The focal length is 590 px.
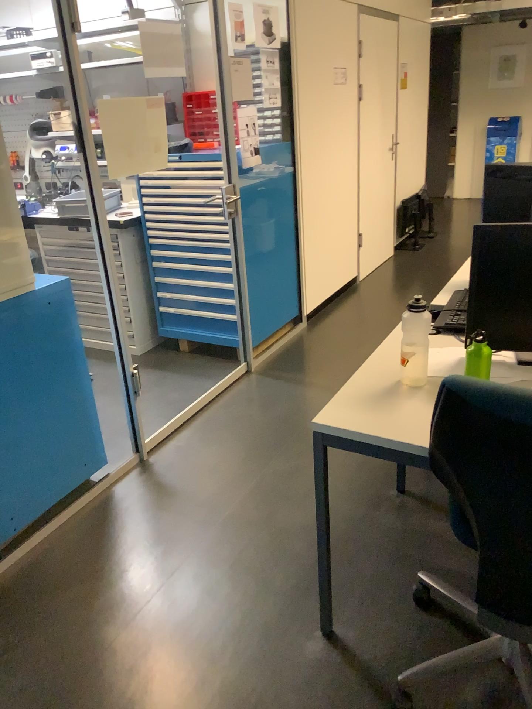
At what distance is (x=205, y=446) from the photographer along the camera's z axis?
111 inches

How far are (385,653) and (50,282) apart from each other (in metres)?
1.71

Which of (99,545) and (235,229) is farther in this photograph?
(235,229)

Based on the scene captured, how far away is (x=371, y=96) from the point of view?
4.90 m

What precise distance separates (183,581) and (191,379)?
1.62 meters

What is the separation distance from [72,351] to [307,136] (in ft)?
7.56

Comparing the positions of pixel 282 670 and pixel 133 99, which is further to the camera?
pixel 133 99

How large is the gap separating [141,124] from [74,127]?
40 centimetres

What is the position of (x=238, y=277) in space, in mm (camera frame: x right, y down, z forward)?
(-152, -399, 3363)

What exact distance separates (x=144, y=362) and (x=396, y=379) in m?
2.38

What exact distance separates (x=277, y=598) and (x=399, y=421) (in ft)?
2.66

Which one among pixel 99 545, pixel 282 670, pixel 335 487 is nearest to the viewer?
pixel 282 670

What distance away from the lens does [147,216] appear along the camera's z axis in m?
3.66

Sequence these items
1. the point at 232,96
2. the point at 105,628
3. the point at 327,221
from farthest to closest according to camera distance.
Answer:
the point at 327,221, the point at 232,96, the point at 105,628

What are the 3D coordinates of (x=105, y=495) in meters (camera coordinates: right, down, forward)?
(-0.67, 0.63, 2.48)

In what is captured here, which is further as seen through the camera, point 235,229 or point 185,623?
point 235,229

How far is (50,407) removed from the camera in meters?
2.26

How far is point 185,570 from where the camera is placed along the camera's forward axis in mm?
2047

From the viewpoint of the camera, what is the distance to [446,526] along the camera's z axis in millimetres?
2131

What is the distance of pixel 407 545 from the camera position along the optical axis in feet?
6.82

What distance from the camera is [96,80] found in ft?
12.3

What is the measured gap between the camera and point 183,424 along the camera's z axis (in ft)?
9.88

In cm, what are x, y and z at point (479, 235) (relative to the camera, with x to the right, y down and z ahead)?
(62, -32, 171)
